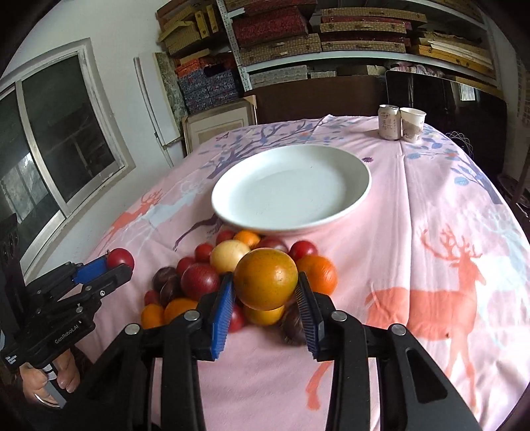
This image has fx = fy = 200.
Operator: please estimate depth for the pink deer-print cloth
In inches, please. No need to be exact. Format: JSON
Robot: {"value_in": 7}
Operator: What distance separates the tomato seen at <118, 256> from the camera (inches)? No need to be exact. Format: JSON
Robot: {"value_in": 6}
Operator: narrower than 2 in, the larger orange seen at <265, 274>? Format: JSON
Robot: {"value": true}
Operator: Depth of the paper cup seen at <413, 118> from the viewer (inches)? No need to be exact. Format: JSON
Robot: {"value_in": 14}
